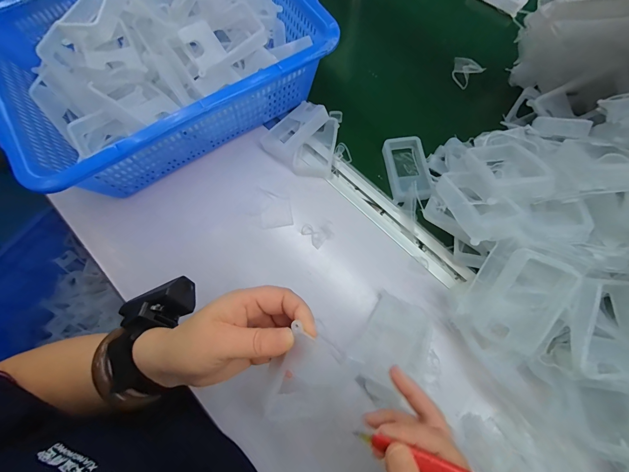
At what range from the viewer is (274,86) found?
0.381m

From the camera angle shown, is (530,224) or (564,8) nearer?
(530,224)

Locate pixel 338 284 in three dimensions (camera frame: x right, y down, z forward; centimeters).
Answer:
(3.0, 6.1, 37.5)

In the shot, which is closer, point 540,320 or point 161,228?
point 540,320

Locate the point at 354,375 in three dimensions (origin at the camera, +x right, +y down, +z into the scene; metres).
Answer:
(0.046, 0.158, 0.336)

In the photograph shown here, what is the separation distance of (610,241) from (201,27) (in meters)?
0.482

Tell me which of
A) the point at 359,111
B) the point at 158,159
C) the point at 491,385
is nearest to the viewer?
the point at 491,385

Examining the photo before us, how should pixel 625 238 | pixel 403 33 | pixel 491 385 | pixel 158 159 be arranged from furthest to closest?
pixel 403 33 → pixel 158 159 → pixel 491 385 → pixel 625 238

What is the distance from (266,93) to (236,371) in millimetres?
324

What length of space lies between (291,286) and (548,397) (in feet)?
0.954

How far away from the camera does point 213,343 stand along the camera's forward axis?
8.27 inches

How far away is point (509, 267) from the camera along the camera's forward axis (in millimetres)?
296

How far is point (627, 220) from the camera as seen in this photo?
27.7 cm

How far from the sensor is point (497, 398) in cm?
32.1

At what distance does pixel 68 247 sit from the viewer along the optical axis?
1.027 metres

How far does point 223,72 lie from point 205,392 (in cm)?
38.8

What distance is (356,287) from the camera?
1.212ft

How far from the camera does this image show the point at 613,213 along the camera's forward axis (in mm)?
284

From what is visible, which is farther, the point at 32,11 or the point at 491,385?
the point at 32,11

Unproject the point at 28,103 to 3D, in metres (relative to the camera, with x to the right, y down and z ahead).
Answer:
(-0.366, -0.169, 0.381)

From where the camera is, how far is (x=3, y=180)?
1404 mm

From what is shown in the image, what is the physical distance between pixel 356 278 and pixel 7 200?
1.817 meters

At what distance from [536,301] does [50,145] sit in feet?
1.881
